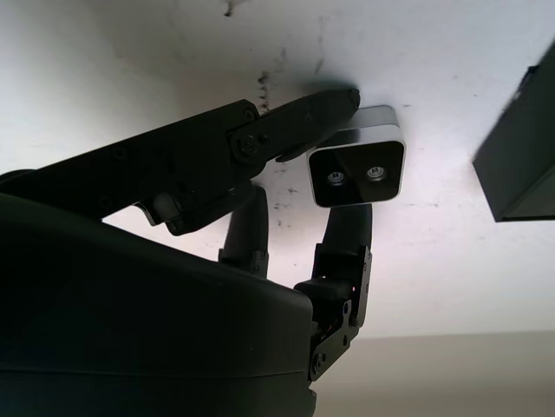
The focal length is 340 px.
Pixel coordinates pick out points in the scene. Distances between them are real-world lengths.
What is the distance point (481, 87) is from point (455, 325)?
1.845 feet

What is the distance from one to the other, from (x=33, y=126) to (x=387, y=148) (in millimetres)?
160

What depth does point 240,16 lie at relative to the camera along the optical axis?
117 mm

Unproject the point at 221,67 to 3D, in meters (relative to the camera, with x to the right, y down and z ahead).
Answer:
(-0.025, -0.056, 0.133)

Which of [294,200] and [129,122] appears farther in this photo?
[294,200]

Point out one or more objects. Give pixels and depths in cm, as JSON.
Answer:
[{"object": "box", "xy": [521, 147], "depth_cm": 14.3}]

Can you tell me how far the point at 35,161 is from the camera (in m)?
0.177

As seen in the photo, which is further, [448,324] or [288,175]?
[448,324]

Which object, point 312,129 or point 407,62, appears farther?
point 407,62

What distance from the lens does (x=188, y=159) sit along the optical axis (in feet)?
0.273

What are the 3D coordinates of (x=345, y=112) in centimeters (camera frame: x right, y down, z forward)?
(2.2, -3.5, 12.4)

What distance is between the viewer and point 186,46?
0.125 metres

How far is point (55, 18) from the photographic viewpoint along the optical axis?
0.379 feet

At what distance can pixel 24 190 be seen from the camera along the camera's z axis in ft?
0.201

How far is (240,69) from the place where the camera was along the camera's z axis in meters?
0.134

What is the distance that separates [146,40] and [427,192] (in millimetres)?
175

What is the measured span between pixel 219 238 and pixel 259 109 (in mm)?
132

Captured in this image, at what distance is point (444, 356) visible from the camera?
683mm
